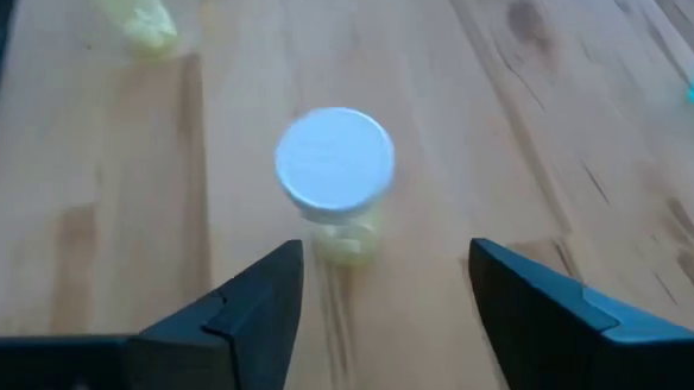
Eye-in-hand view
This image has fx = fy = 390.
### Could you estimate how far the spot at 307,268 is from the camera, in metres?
0.138

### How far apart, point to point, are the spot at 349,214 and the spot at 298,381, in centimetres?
7.0

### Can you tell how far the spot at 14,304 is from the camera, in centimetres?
13.9

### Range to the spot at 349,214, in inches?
3.3

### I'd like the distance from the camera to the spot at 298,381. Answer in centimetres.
12.4

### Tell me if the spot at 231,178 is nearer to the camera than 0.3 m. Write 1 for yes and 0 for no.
1

